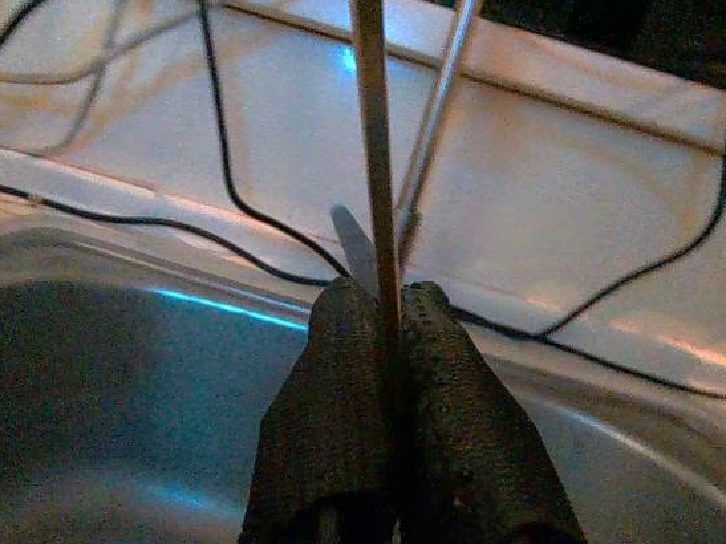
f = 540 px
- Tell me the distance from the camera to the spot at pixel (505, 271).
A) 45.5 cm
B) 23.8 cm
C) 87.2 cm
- A
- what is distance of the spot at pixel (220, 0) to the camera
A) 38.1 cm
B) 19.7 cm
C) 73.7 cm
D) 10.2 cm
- A
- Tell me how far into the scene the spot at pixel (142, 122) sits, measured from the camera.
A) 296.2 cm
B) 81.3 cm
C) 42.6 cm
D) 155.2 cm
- C
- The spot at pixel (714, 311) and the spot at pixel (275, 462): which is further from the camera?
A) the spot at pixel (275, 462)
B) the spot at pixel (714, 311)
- B
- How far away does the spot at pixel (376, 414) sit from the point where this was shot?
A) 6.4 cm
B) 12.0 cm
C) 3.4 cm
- A
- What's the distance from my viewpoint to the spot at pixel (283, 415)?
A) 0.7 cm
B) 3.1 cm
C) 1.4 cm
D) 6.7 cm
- D
